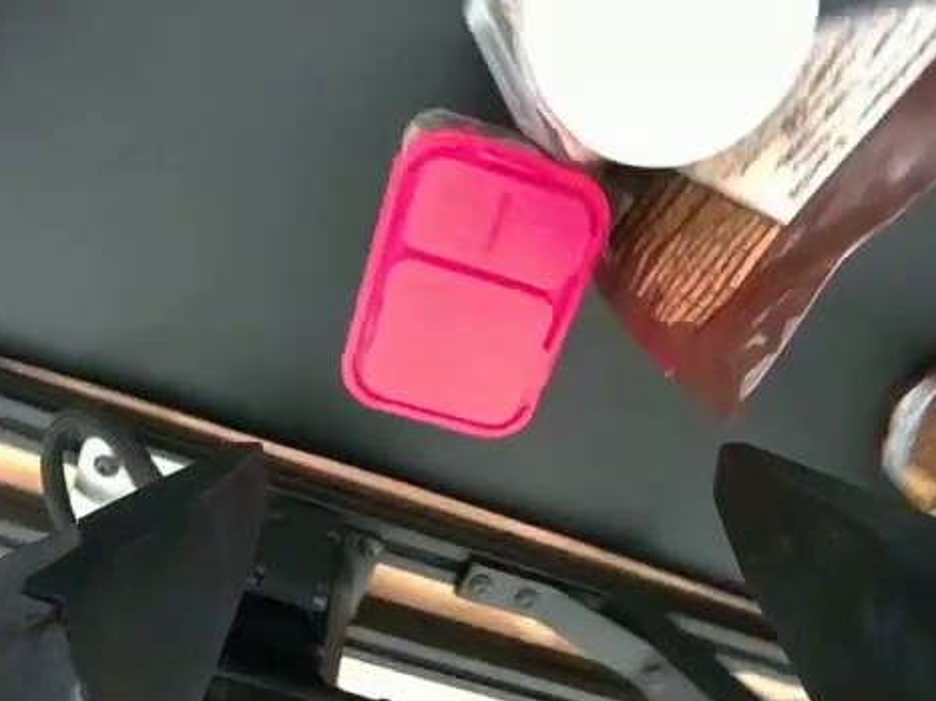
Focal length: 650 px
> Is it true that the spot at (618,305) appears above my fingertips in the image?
Yes.
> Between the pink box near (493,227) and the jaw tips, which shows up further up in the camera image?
The pink box near (493,227).
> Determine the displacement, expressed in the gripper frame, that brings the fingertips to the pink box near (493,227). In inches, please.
0.1 in right, 1.4 in up, 1.7 in forward.
